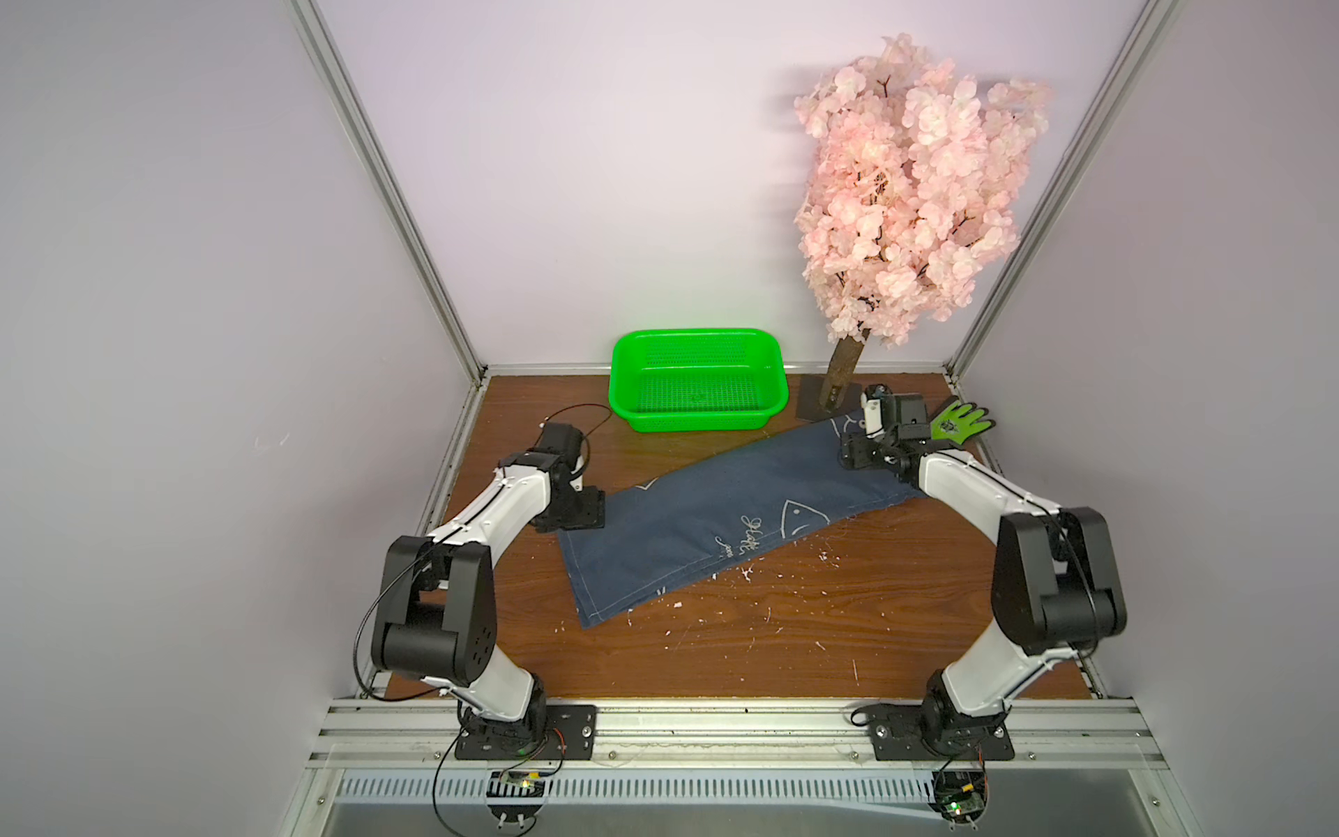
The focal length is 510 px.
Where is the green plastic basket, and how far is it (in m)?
(669, 379), 1.211 m
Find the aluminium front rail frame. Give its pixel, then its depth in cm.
(671, 734), 76.1 cm
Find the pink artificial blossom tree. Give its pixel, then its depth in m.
(916, 176), 0.684 m
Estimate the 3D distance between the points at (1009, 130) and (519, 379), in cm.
105.9
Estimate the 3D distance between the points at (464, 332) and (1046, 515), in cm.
114.4
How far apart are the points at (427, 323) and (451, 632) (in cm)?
82.3
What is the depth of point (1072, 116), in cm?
83.3
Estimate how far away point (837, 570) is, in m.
0.91
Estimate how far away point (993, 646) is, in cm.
55.7
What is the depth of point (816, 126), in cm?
71.2
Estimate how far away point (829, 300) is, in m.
0.92
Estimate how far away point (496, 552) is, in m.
0.54
